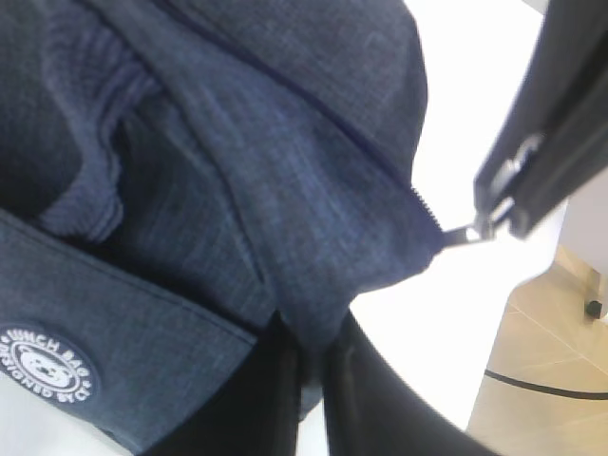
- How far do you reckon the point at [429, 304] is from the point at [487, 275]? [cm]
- 6.1 cm
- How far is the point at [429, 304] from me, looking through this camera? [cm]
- 30.0 cm
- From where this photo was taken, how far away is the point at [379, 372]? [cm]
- 8.5 cm
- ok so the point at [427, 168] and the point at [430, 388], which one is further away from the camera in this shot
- the point at [427, 168]
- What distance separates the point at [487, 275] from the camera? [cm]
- 33.2 cm
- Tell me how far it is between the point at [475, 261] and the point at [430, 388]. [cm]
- 9.6 cm
